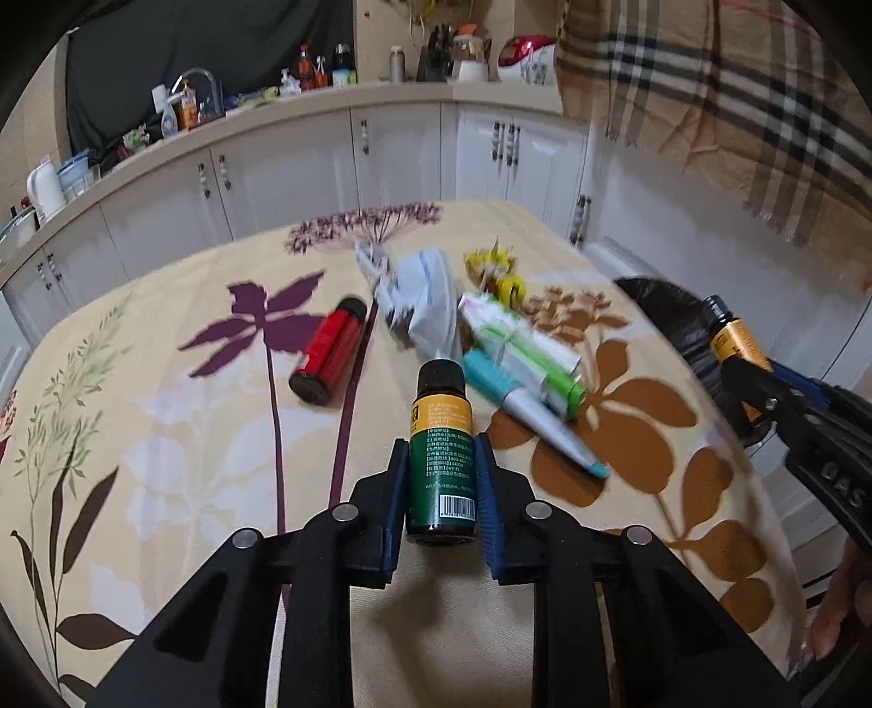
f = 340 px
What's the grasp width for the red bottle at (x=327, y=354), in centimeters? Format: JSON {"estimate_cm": 2.4}
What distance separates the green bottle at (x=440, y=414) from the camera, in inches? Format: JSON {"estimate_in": 4.6}
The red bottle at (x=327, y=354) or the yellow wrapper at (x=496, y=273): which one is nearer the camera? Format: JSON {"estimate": "red bottle"}
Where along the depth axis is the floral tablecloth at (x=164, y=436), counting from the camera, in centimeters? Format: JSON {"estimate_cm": 14.4}
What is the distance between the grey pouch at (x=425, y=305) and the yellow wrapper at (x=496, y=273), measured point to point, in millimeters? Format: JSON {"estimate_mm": 68}
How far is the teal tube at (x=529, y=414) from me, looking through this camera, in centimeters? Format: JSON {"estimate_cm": 14.6}
